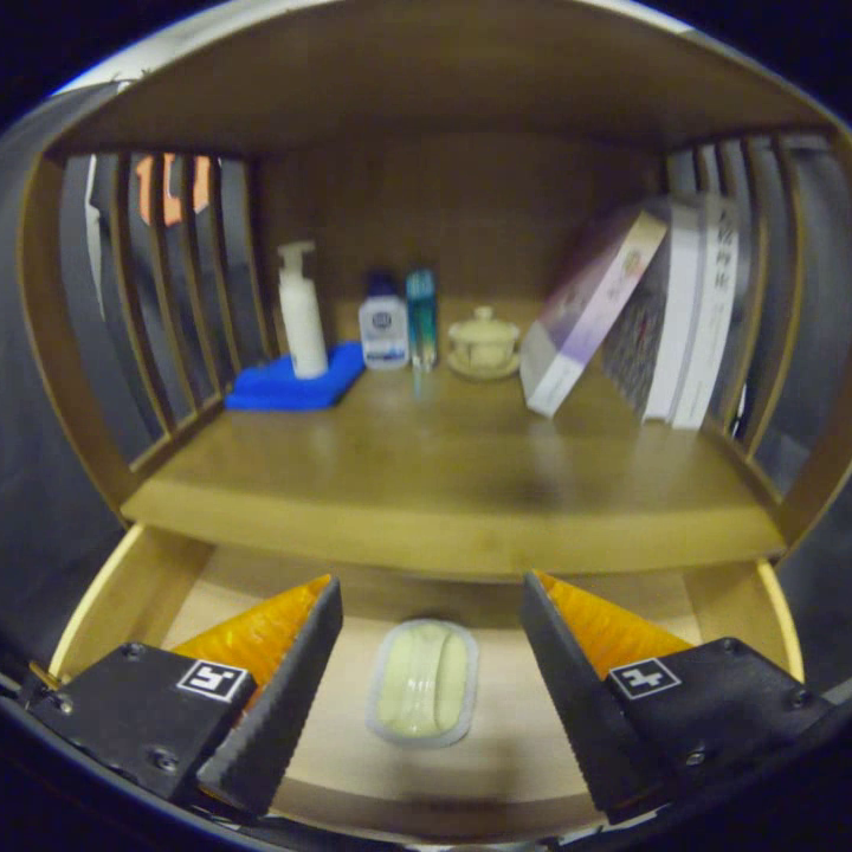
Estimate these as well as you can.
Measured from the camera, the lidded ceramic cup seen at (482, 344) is 41 centimeters away.
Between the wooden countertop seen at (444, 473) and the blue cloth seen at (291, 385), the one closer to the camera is the wooden countertop.
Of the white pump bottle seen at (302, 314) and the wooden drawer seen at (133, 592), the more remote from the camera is the white pump bottle.
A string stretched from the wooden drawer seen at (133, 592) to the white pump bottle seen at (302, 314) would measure 39 centimeters.
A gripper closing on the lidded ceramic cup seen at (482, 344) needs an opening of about 8 centimeters.
